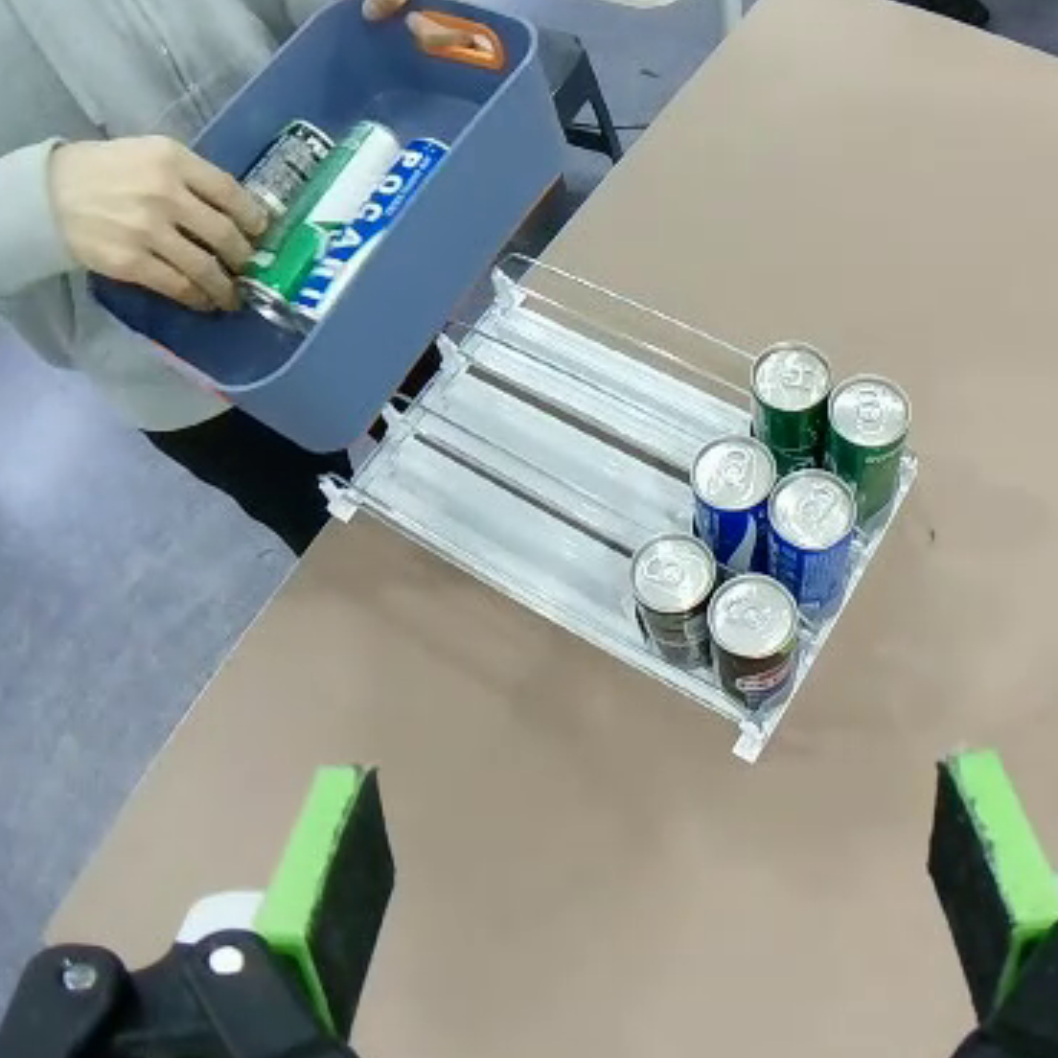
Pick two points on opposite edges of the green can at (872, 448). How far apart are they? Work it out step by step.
Real size ≈ 4.7 cm
Endpoints: (829, 446), (904, 450)
Apparent size = sqrt((904 - 829)^2 + (450 - 446)^2) = 75 px
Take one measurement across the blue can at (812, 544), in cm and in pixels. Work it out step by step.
Real size ≈ 4.7 cm
Endpoints: (769, 544), (849, 544)
Apparent size = 849 - 769 = 80 px
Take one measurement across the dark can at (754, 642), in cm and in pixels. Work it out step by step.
Real size ≈ 4.9 cm
Endpoints: (711, 642), (797, 642)
Apparent size = 797 - 711 = 86 px
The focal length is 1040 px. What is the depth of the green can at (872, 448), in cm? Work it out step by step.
Distance = focal length * real size / apparent size = 1040 * 4.7 / 75 = 65.2 cm
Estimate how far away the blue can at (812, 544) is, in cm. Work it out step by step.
Distance = focal length * real size / apparent size = 1040 * 4.7 / 80 = 61.1 cm
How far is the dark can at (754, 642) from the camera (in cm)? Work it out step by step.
Distance = focal length * real size / apparent size = 1040 * 4.9 / 86 = 59.3 cm
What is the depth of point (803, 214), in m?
0.890
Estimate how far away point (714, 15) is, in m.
2.450
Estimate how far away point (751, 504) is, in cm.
60.4
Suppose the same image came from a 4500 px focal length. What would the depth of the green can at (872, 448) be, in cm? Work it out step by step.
Distance = focal length * real size / apparent size = 4500 * 4.7 / 75 = 282.0 cm
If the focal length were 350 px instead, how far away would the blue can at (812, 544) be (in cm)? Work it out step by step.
Distance = focal length * real size / apparent size = 350 * 4.7 / 80 = 20.6 cm
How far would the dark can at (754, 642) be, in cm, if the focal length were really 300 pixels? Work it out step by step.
Distance = focal length * real size / apparent size = 300 * 4.9 / 86 = 17.1 cm
